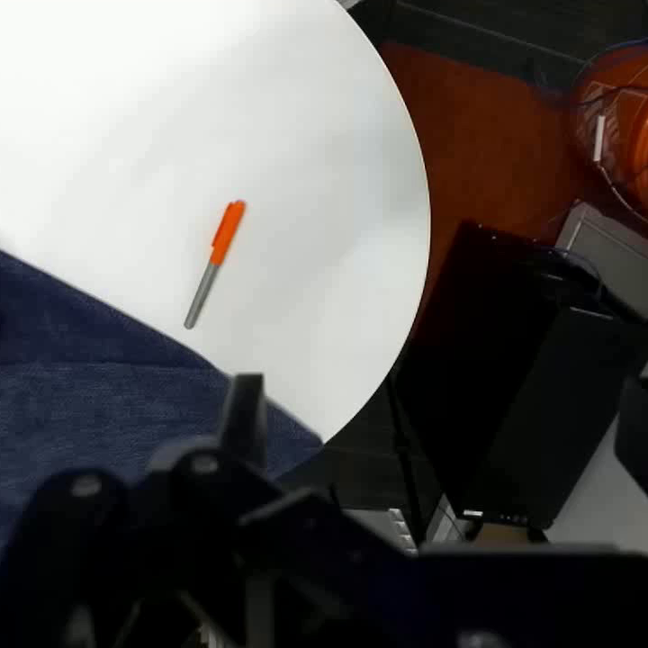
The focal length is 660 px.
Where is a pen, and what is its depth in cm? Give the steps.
Pixel: (228, 226)
Endpoints: (185, 328), (238, 201)
Apparent span = sqrt((238 - 185)^2 + (328 - 201)^2) = 138 px
True span: about 13.6 cm
Depth = focal length * true span / apparent span = 660 * 13.6 / 138 = 65.0 cm
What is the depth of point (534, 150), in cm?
155.6
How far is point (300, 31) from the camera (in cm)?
53.3
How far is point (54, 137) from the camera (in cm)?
54.5
